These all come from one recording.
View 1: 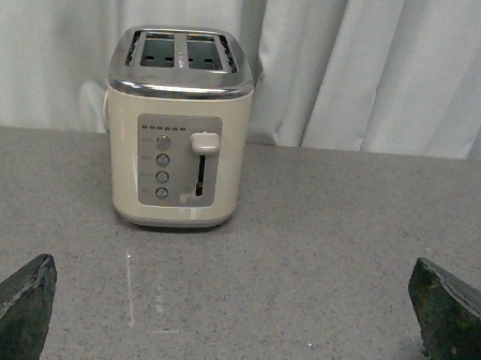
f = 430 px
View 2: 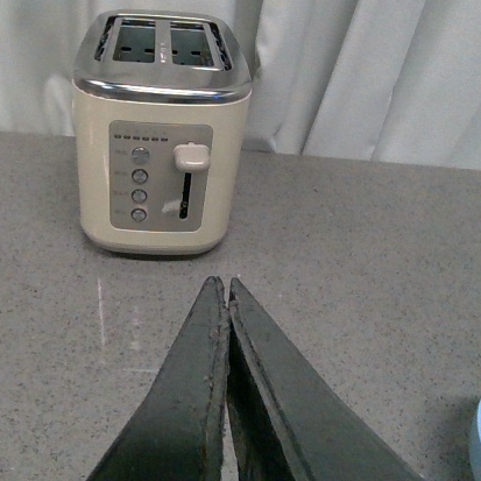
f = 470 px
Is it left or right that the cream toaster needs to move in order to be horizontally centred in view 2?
Right

